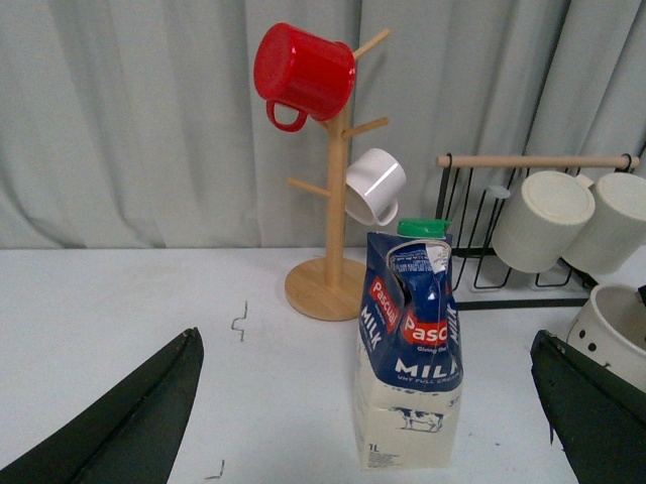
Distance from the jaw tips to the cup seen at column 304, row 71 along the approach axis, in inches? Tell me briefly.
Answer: Approx. 11.3 inches.
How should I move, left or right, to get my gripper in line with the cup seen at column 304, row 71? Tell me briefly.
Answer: Hmm, left.
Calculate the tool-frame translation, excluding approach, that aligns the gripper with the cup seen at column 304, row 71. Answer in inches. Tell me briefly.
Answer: Go 0.9 inches to the left and 1.2 inches up.
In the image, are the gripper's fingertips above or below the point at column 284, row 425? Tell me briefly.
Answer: In the image, the gripper's fingertips are above the point at column 284, row 425.
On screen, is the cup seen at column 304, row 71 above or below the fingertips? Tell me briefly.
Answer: The cup seen at column 304, row 71 appears above the fingertips in the photo.
